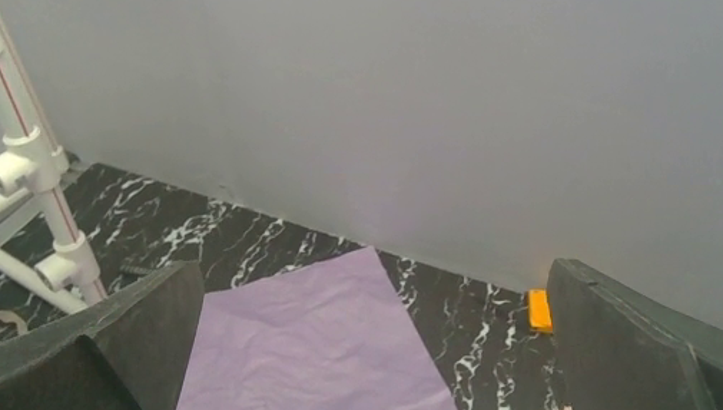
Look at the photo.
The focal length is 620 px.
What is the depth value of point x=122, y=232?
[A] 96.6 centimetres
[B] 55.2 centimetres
[A]
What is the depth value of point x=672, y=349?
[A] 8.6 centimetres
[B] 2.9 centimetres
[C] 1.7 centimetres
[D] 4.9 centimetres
[A]
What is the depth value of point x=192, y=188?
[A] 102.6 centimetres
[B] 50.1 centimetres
[A]
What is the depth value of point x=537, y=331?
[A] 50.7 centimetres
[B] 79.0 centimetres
[B]
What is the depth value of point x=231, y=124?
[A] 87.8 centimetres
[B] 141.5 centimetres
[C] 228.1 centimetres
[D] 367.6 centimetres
[A]
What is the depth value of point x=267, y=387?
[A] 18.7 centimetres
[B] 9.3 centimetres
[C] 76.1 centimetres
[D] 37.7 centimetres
[C]
